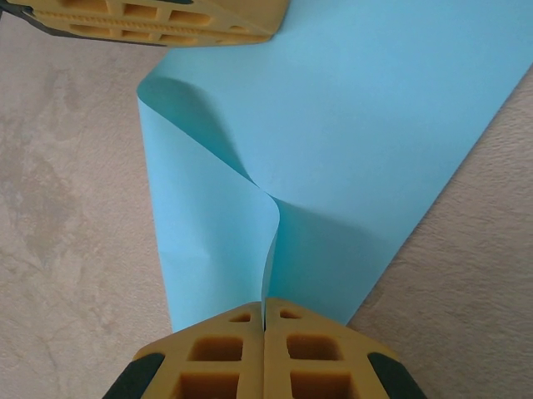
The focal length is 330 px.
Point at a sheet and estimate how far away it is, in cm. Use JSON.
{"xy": [358, 125], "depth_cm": 8.8}
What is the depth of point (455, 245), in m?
0.078
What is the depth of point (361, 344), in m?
0.067
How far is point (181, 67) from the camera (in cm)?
11.6
